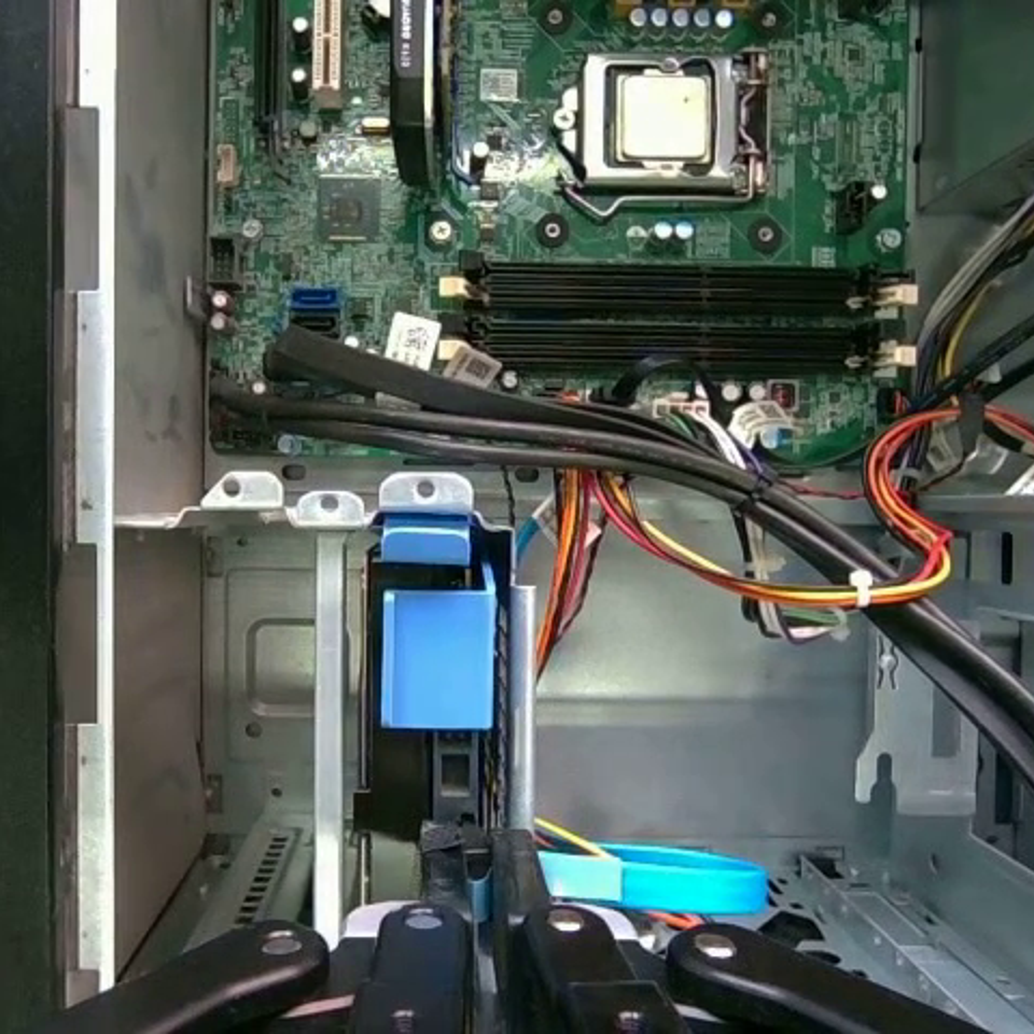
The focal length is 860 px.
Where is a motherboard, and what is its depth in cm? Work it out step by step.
Location: (507, 194)
Edge pixels: (212, 231), (905, 231)
Span in the image = 905 - 212 = 693 px
Real span: about 24.4 cm
Depth = focal length * real span / span in the image = 860 * 24.4 / 693 = 30.3 cm
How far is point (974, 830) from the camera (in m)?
0.305
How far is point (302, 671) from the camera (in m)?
0.315
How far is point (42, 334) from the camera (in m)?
0.142
